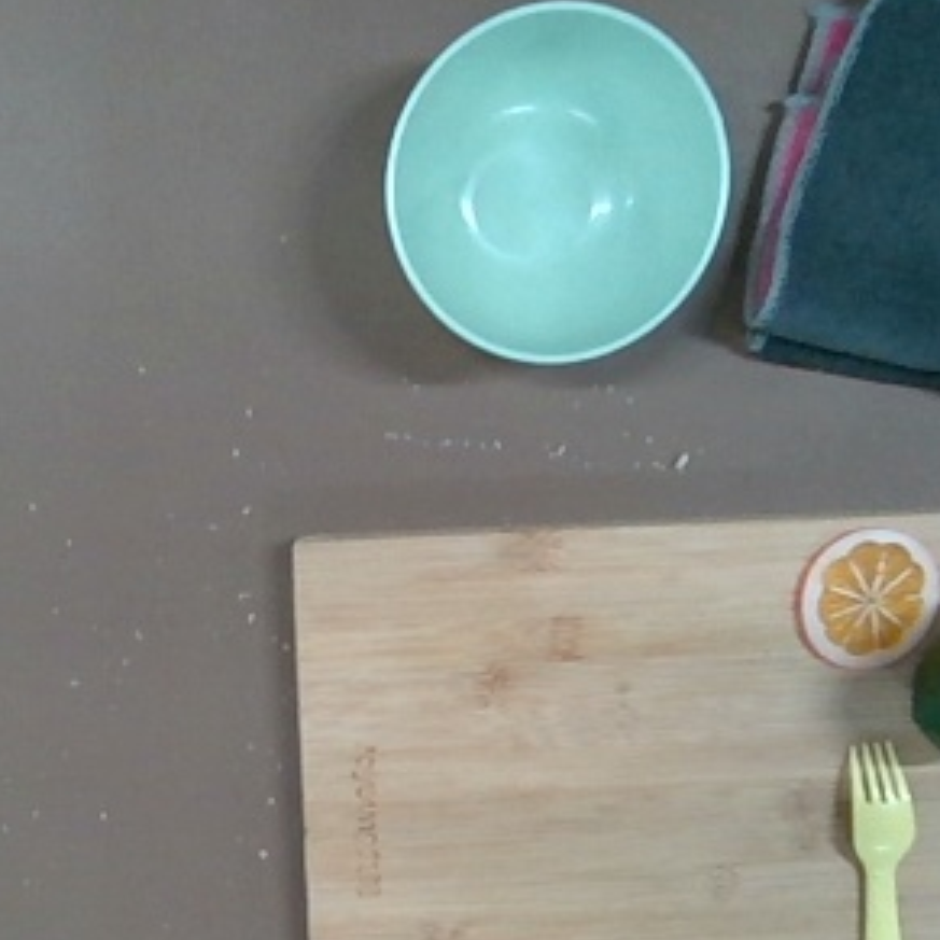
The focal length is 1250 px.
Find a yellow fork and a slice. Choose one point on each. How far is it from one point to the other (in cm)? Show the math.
Yellow fork: pixel (883, 818), depth ~ 51.7 cm
Slice: pixel (870, 586), depth ~ 50.1 cm
Gap in the image plane ~ 9.7 cm
Depth gap = 51.7 - 50.1 = 1.6 cm
Total distance = sqrt(gap in the image plane**2 + depth gap**2) = sqrt(9.7**2 + 1.6**2) = 9.8 cm
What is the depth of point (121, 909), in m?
0.555
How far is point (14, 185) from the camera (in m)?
0.485
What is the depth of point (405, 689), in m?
0.515
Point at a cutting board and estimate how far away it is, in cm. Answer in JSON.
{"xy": [576, 738], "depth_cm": 51.9}
